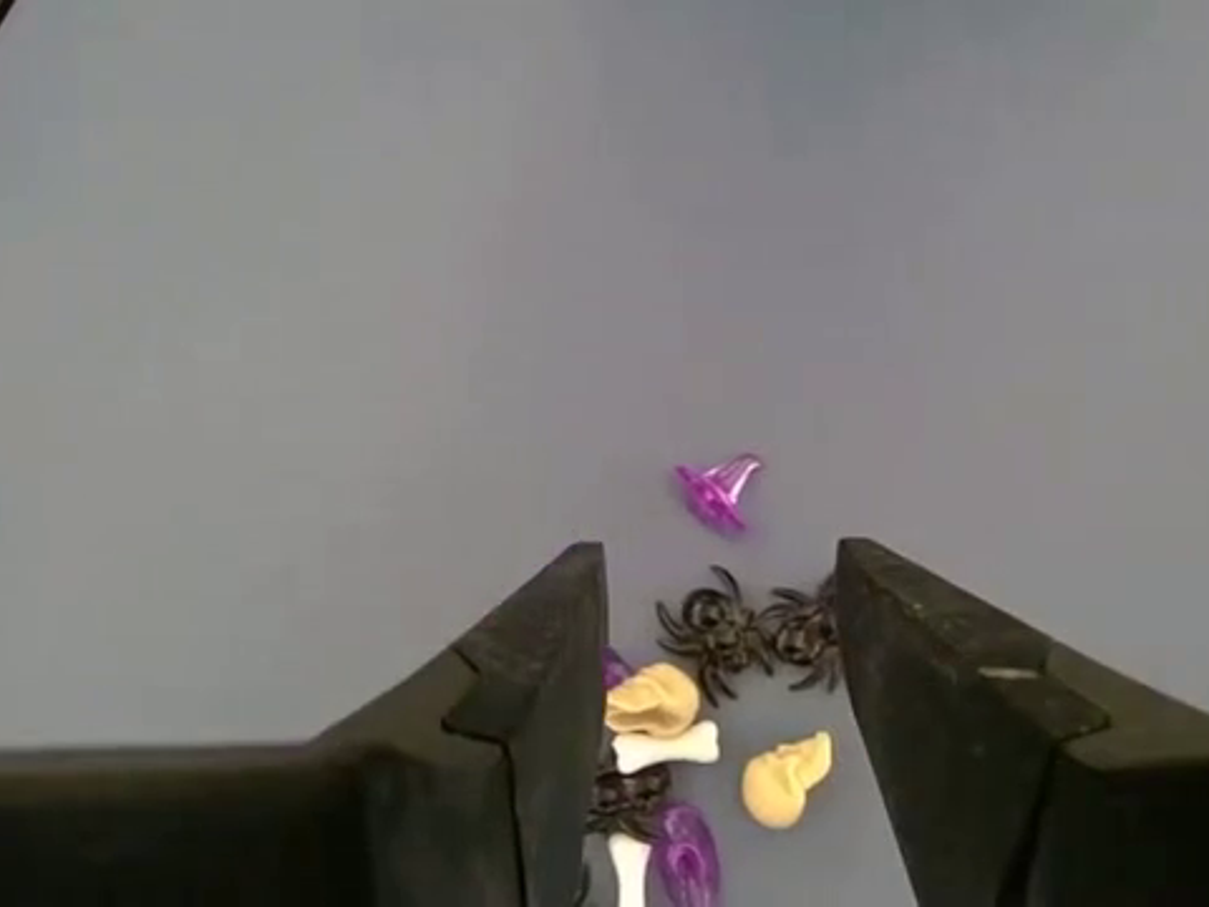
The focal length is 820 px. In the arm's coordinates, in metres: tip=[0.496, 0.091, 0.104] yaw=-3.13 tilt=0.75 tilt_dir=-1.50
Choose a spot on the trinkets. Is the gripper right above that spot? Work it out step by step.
Trinkets: at (663, 752)
Spot straight below the gripper: (704, 685)
Offset right in the image ≈ -0.010 m
Offset up in the image ≈ -0.016 m
Image right, in the arm's axes = (cos(yaw), sin(yaw)) = (cos(-3.13), sin(-3.13)) = (-1.000, -0.012)
Image up, in the arm's axes = (-sin(yaw), cos(yaw)) = (0.012, -1.000)
Move = offset right × image right + offset up × image up = -0.010 × (-1.000, -0.012) + (-0.016) × (0.012, -1.000) = (0.010, 0.016) m
Goal = tip + move = (0.496, 0.091) + (0.010, 0.016) = (0.506, 0.107) m
Distance to move = √(0.010² + 0.016²) = 0.019 m
Lined up (within 0.02 m)? 0.019 < 0.02, so yes
